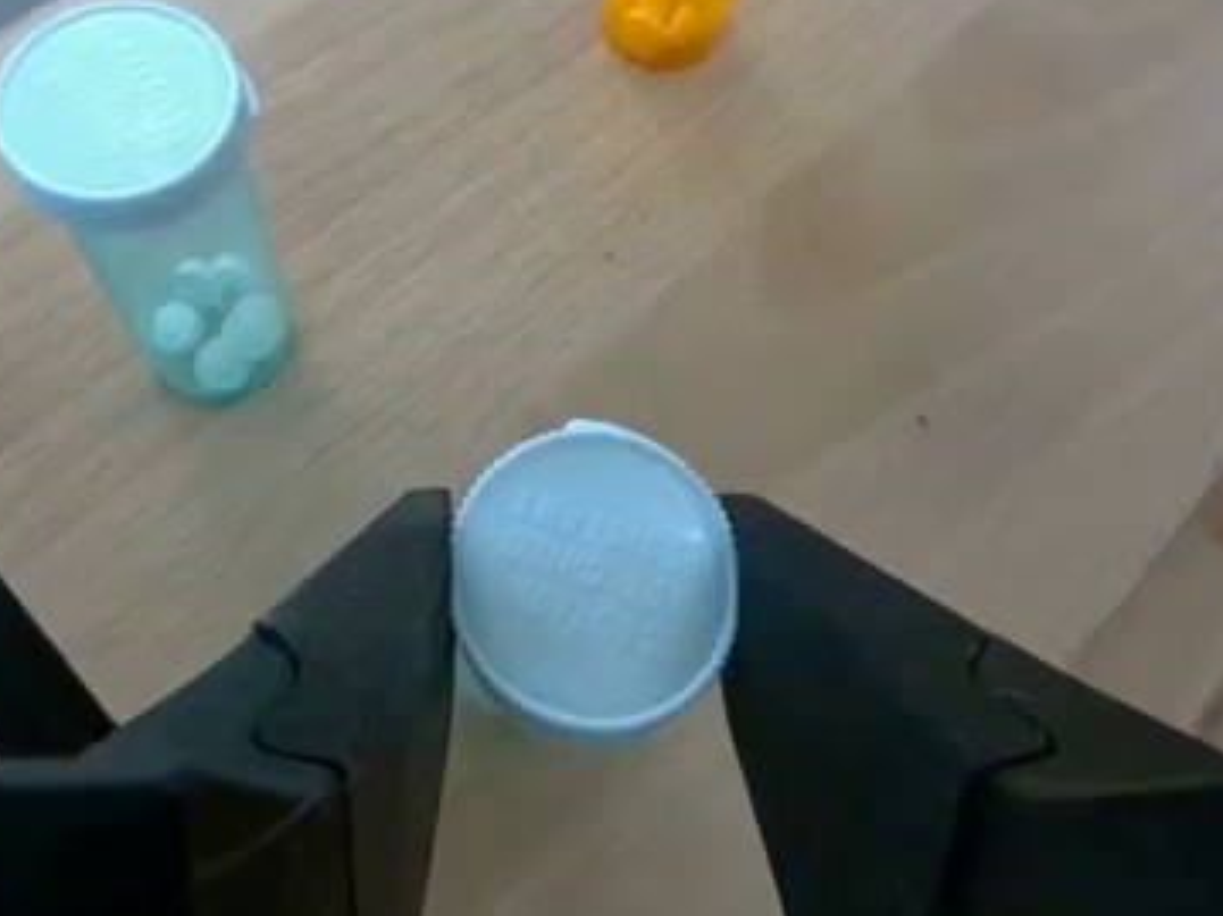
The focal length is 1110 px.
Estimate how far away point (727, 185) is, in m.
0.187
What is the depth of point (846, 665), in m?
0.075
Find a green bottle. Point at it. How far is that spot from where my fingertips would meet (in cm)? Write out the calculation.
Where the fingertips would meet: pixel (604, 549), depth ≈ 11.0 cm
Green bottle: pixel (161, 178), depth ≈ 11.2 cm
Forward = object depth - fingertip depth = 11.2 - 11.0 = 0.2 cm
Right of the fingertips ≈ -4.5 cm
Down from the fingertips ≈ -3.7 cm
Distance = √(forward² + right² + down²) = √(0.2² + (-4.5)² + (-3.7)²) = 5.8 cm
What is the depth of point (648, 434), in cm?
16.8
